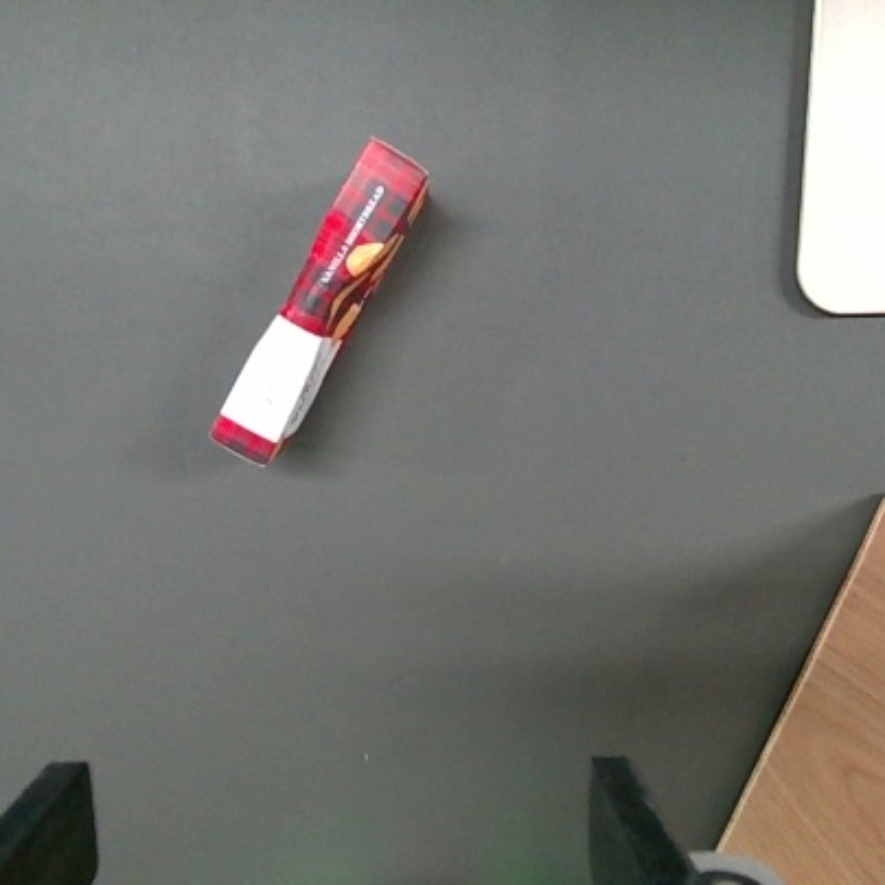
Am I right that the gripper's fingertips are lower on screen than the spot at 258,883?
No
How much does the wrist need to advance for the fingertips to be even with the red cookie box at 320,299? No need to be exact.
Approximately 0.38m
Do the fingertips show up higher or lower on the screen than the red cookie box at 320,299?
Lower
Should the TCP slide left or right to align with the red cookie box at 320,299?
Left
